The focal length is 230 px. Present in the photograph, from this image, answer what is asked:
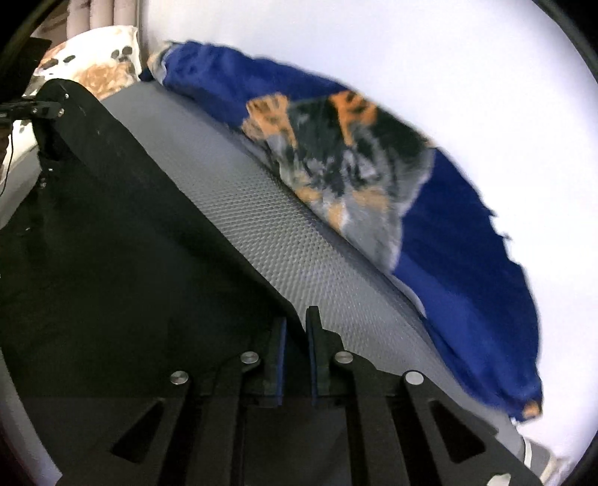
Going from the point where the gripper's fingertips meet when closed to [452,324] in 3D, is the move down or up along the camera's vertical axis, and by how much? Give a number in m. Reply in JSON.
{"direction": "down", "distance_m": 0.034}

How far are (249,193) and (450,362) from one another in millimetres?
309

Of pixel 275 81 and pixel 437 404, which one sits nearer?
pixel 437 404

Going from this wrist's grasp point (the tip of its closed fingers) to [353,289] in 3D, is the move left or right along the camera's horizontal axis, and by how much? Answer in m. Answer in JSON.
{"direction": "right", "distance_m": 0.055}

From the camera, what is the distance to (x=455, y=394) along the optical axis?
20.2cm

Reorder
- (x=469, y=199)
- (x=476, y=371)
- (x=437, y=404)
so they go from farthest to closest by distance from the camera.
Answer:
1. (x=476, y=371)
2. (x=469, y=199)
3. (x=437, y=404)

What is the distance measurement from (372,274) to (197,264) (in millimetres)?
175

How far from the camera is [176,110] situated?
281 millimetres

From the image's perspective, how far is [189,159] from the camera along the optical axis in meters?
0.248

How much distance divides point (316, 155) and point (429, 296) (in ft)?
0.557

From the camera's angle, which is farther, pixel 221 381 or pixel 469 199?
pixel 469 199

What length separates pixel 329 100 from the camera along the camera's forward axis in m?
0.179

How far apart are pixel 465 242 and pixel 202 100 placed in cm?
35.1

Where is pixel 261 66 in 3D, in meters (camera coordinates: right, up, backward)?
(-0.041, 0.209, -0.193)

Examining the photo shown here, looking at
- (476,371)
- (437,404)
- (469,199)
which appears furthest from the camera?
(476,371)

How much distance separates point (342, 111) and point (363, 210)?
3.67 inches

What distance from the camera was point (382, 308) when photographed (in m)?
0.228

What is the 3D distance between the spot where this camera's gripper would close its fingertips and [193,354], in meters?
0.092

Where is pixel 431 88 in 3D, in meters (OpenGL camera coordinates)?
(0.135, 0.168, -0.160)

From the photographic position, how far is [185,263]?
7.17 inches

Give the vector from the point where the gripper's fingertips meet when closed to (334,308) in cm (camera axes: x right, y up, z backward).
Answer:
(3.4, -1.6, -8.8)

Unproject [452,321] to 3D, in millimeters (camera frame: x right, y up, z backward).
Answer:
(151, -66, -184)

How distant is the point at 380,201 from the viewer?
0.610 feet

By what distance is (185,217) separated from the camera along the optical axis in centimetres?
19.3

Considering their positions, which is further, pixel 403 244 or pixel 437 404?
pixel 403 244

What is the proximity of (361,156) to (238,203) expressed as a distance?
5.28 inches

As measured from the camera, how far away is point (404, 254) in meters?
0.186
